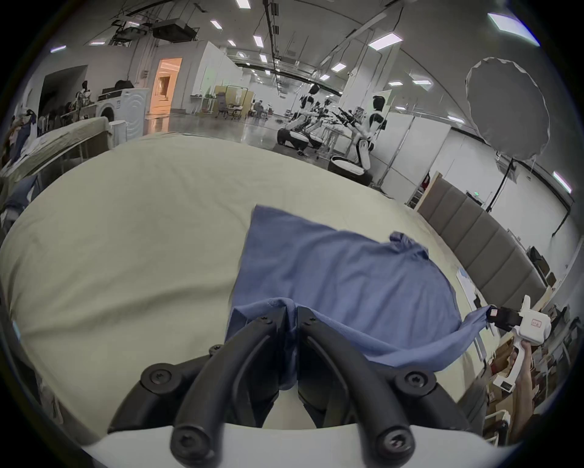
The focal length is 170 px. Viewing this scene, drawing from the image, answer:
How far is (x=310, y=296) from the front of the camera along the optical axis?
266mm

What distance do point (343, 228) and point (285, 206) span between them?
0.590ft

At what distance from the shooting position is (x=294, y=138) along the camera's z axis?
11.050 feet

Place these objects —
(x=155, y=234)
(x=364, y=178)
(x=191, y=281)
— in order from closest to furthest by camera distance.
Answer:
(x=191, y=281) < (x=155, y=234) < (x=364, y=178)

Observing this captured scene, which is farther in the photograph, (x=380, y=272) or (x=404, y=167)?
(x=404, y=167)

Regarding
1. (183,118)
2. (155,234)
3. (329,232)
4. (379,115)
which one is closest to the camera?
(155,234)

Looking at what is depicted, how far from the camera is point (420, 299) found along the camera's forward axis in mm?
344

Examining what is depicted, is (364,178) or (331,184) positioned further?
(364,178)

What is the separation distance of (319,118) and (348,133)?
4.961 ft

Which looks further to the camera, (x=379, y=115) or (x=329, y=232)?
(x=379, y=115)

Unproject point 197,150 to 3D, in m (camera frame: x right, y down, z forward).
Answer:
(-0.421, -0.378, 0.638)

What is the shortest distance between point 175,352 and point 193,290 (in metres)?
0.09

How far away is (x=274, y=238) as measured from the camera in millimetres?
347

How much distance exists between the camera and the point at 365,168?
2492 millimetres

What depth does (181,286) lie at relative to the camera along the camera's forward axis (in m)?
0.21

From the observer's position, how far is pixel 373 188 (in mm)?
3325

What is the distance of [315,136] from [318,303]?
539.1cm

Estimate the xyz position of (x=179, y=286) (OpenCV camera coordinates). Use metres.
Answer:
(-0.159, 0.072, 0.204)

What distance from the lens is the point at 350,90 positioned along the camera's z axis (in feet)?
14.02

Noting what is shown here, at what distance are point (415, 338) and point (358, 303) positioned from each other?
0.516 ft

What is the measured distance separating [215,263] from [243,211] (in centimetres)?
16.9

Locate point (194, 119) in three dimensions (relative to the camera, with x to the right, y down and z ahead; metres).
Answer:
(-3.259, -3.859, 4.334)

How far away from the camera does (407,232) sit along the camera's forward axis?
0.70 metres
